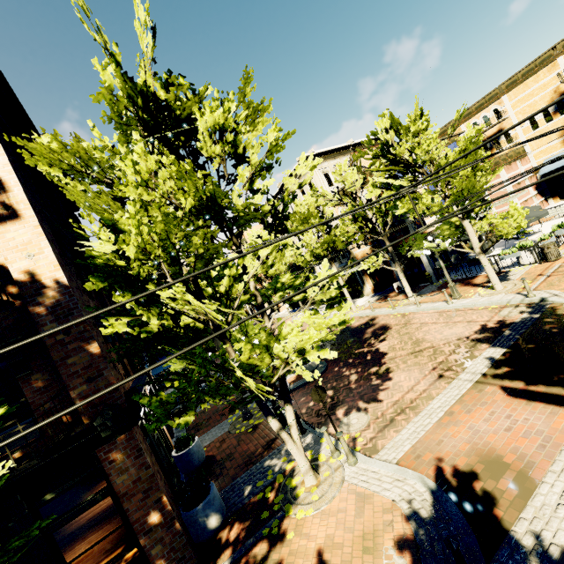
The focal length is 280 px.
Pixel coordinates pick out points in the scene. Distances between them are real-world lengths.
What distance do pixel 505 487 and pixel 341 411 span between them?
5.34 metres

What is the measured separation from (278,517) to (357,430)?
3.29 meters

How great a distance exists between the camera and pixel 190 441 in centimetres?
1059

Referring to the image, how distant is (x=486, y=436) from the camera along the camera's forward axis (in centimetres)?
645

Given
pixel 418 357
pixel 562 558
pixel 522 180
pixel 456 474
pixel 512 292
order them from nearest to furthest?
pixel 562 558 < pixel 456 474 < pixel 418 357 < pixel 512 292 < pixel 522 180

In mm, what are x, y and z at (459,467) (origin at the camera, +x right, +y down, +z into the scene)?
(3786, 3955, 6012)

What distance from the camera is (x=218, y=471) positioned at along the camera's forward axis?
980 centimetres

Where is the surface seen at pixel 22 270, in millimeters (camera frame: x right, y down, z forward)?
(-5572, -237, 6055)

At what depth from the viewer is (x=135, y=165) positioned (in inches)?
200

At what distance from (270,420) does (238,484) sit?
323 cm

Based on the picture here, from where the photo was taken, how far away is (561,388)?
22.3ft

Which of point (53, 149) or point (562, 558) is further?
point (53, 149)

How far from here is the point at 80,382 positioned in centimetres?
613

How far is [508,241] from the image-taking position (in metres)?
22.5

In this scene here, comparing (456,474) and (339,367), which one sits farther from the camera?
(339,367)

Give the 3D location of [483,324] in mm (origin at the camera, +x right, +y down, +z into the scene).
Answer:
(8251, 1751, 11555)

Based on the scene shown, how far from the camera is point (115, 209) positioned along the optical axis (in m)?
5.96

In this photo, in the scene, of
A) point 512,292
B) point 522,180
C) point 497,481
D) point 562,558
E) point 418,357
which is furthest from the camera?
point 522,180

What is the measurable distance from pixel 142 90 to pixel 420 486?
971 cm

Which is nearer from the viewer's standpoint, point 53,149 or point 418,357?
point 53,149

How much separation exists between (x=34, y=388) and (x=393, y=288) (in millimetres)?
23680

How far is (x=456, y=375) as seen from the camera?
29.9ft

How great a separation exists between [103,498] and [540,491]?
27.9 feet
